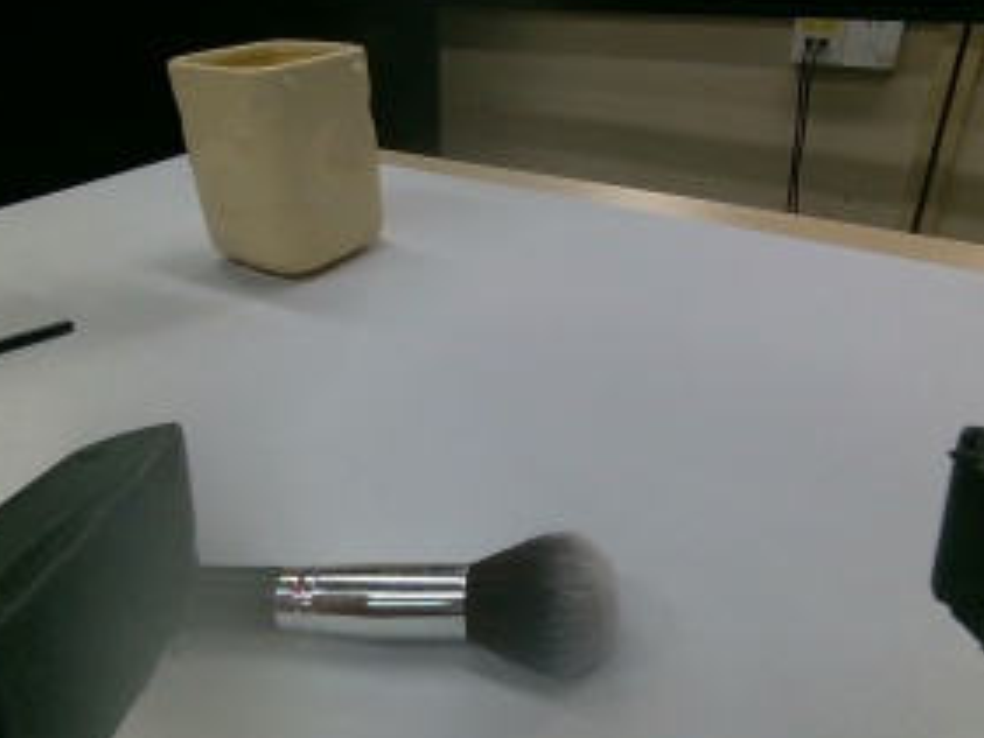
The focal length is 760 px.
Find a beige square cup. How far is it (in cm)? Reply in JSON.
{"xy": [267, 96], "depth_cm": 36.2}
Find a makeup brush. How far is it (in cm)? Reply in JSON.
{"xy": [527, 603], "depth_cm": 18.5}
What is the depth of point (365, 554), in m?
0.232
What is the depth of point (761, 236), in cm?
44.0
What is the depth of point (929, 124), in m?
1.282
